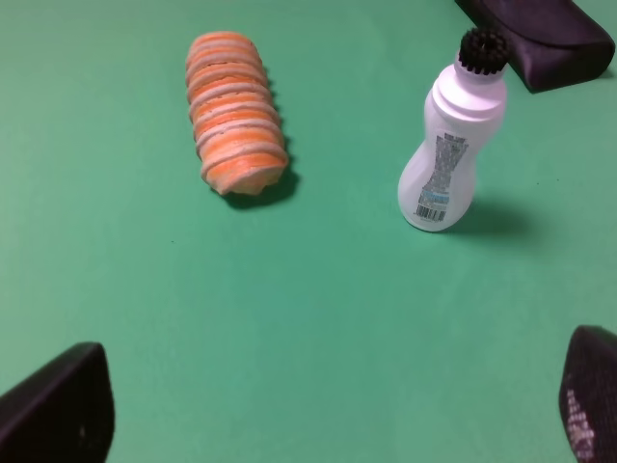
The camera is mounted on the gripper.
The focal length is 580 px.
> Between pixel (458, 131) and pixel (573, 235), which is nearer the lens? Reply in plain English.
Between pixel (573, 235) and pixel (458, 131), the one closer to the camera is pixel (458, 131).
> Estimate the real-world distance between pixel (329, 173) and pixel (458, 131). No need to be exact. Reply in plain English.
Going straight from pixel (329, 173) to pixel (458, 131) covers 15cm.
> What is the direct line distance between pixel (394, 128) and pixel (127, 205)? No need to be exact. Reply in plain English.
As the crow flies, pixel (394, 128) to pixel (127, 205) is 22cm.
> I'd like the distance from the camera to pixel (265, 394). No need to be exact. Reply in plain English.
From the viewpoint of this photo, pixel (265, 394) is 36cm away.
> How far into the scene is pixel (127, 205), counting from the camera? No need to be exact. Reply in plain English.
The camera sees pixel (127, 205) at a depth of 43cm.
